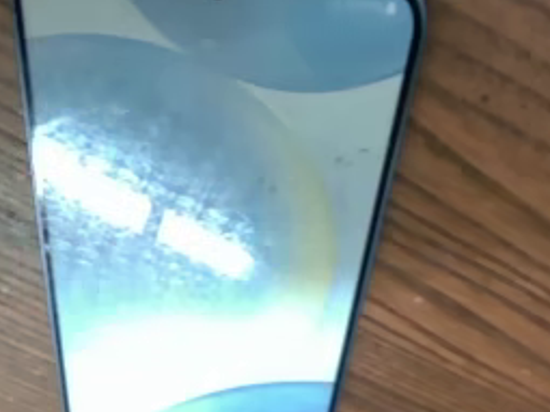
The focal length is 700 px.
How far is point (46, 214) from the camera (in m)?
0.156
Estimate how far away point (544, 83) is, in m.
0.140
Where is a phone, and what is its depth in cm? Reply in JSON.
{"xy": [218, 70], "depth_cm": 13.3}
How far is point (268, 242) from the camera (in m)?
0.157
